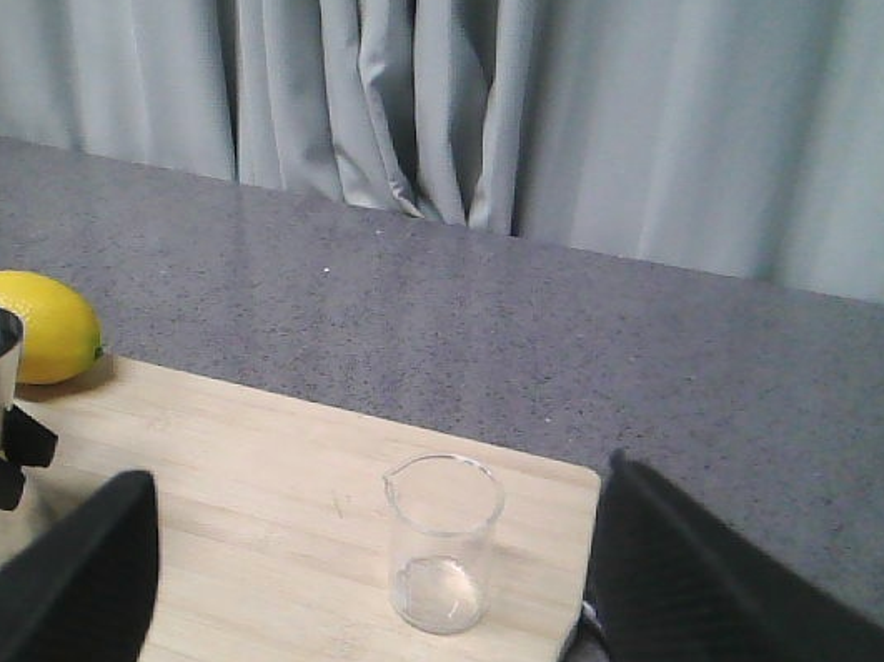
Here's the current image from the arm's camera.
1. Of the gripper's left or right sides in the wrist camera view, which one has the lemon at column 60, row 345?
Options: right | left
left
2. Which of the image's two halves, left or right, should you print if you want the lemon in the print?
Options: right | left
left
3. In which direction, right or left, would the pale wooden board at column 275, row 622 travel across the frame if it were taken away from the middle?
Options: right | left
left
